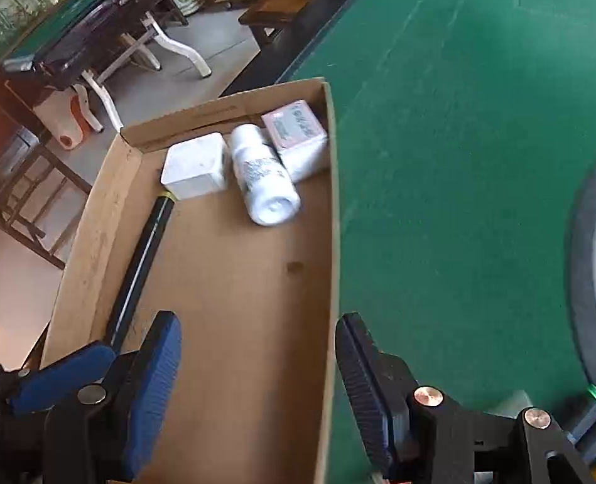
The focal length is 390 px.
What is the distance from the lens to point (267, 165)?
0.247 m

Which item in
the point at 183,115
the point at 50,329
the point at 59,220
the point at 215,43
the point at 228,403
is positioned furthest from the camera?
the point at 215,43

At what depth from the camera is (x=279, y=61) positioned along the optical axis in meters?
0.381

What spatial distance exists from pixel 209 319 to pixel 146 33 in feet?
6.015

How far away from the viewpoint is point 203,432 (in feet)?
0.676

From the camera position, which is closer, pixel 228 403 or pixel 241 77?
pixel 228 403

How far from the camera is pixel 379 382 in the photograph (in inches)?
3.42

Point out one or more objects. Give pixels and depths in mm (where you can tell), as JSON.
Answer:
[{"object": "white bottle", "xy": [265, 183], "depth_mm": 242}, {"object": "white plug adapter", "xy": [196, 167], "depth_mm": 281}, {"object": "shallow cardboard box", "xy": [328, 277]}, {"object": "small white carton", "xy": [297, 130], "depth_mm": 255}]

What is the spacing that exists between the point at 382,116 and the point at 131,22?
1.463 metres

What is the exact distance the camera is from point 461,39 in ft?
1.014

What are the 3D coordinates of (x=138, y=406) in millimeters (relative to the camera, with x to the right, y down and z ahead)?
(-33, 36, 72)

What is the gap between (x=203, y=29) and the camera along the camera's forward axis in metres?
2.273

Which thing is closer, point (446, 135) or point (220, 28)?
point (446, 135)

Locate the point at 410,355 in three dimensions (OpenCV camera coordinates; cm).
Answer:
(6.3, 6.2, 20.1)

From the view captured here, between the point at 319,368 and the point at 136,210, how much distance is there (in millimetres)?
210

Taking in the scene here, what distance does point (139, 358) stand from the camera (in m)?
0.088

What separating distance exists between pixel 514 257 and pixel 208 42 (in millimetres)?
2396

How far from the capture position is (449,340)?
0.645 feet
